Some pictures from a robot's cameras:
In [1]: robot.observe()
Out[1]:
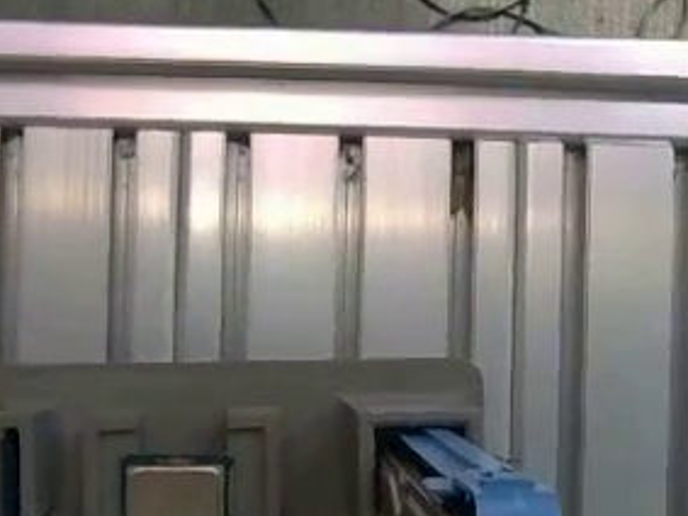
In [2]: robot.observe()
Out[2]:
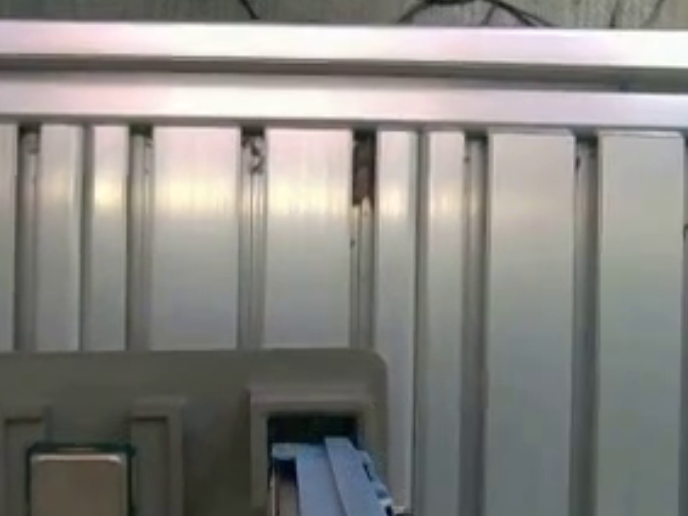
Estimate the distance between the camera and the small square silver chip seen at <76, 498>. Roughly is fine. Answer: 31cm
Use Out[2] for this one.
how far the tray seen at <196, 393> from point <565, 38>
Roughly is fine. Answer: 18cm
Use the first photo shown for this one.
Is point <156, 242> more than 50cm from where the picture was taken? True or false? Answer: false
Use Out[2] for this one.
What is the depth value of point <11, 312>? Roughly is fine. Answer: 34cm
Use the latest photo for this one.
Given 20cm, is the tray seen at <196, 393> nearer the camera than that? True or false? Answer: false
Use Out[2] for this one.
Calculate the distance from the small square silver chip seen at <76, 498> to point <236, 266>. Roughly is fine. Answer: 10cm
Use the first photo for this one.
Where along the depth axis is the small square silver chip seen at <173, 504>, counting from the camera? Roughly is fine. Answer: 31cm
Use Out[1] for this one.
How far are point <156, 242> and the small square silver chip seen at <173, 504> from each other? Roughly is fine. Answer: 9cm
